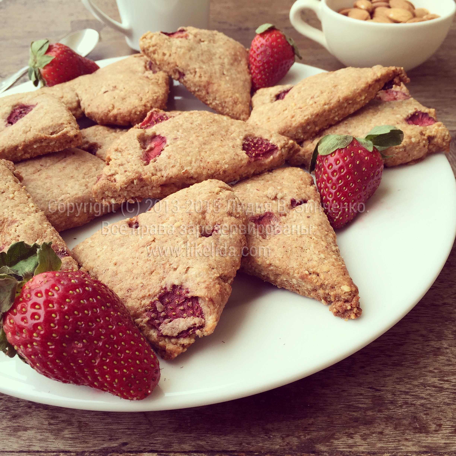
Taking its longest dimension, the strawberry green leaves at (367, 142) measures about 41mm.
From the image, the width of the whole strawberry at (350, 170) is estimated at 32mm.
The whole strawberry at (350, 170) and the strawberry green leaves at (367, 142) sit about 17mm from each other.
The overall length of the triangular scone at (186, 155) works out to 90mm.
In real life, the whole strawberry at (350, 170) is about 46mm long.
